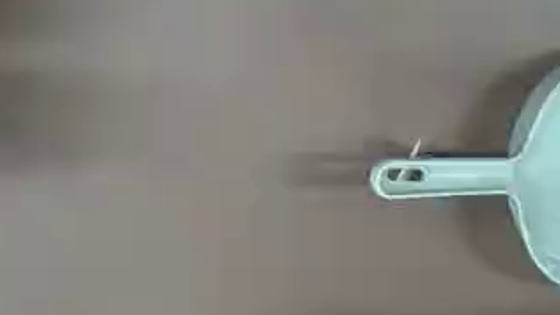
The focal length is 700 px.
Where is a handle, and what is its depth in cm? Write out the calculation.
Pixel: (398, 178)
Edges: (370, 180), (512, 173)
Apparent size = √((512 − 370)² + (180 − 173)²) = 142 px
Real size ≈ 12.3 cm
Distance = focal length × real size / apparent size = 700 × 12.3 / 142 = 60.6 cm
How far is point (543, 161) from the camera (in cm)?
61.9
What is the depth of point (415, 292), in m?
0.66
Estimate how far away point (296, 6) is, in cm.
59.9
